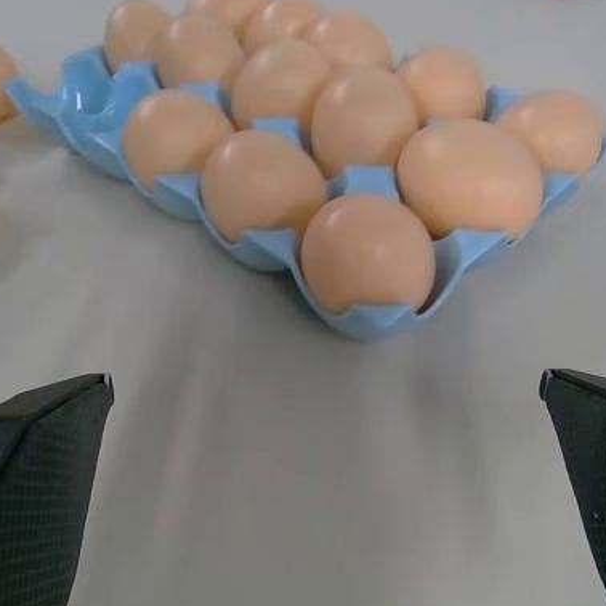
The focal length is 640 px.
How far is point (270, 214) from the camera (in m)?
0.206
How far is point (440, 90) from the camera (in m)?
0.248
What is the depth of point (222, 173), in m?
0.209
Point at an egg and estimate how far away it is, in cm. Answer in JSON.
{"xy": [465, 173], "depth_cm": 20.6}
